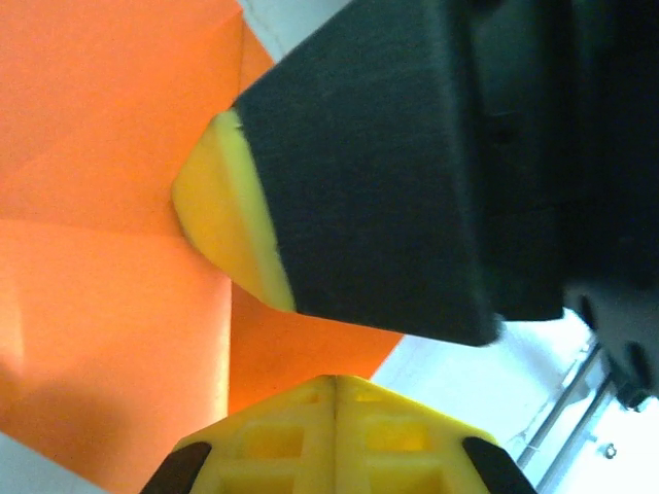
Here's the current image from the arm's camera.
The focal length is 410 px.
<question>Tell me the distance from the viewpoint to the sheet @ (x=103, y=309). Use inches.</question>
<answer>~3.4 inches</answer>
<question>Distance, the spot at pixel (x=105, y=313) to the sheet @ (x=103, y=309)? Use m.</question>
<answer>~0.001 metres</answer>
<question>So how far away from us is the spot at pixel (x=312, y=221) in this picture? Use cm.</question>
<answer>~6.5 centimetres</answer>
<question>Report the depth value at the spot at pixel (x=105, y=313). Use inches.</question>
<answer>~3.4 inches</answer>
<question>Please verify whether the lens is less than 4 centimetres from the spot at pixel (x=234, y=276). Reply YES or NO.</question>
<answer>NO</answer>
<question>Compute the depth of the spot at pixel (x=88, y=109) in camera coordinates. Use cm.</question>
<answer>~8.0 centimetres</answer>
